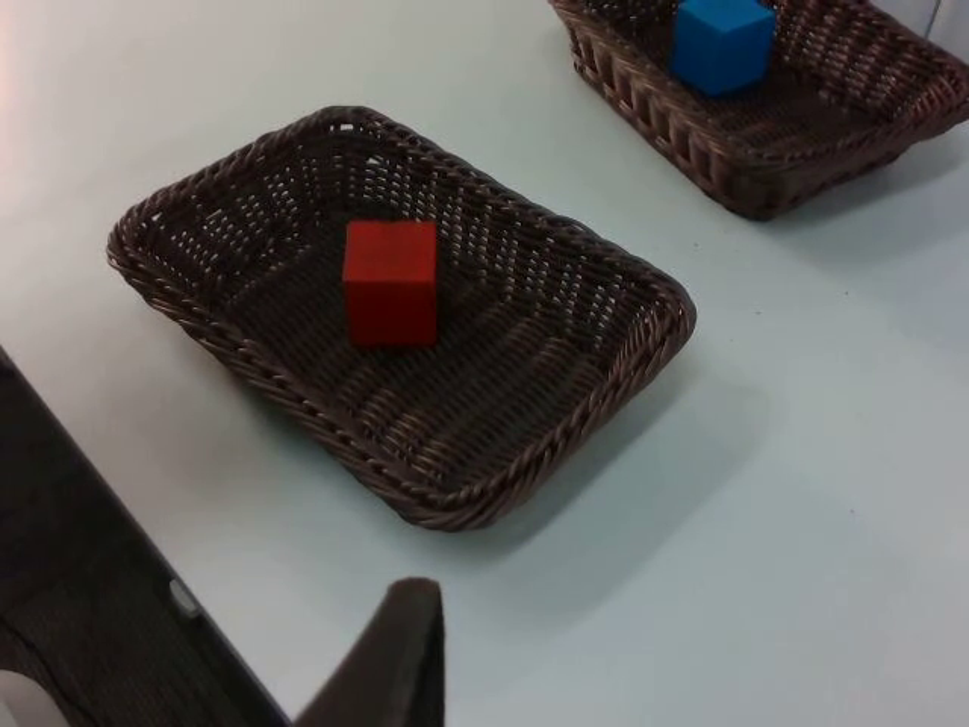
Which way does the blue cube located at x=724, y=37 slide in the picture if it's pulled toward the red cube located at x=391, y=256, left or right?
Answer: left
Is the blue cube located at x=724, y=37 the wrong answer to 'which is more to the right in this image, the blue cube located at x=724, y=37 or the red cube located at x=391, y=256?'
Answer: no
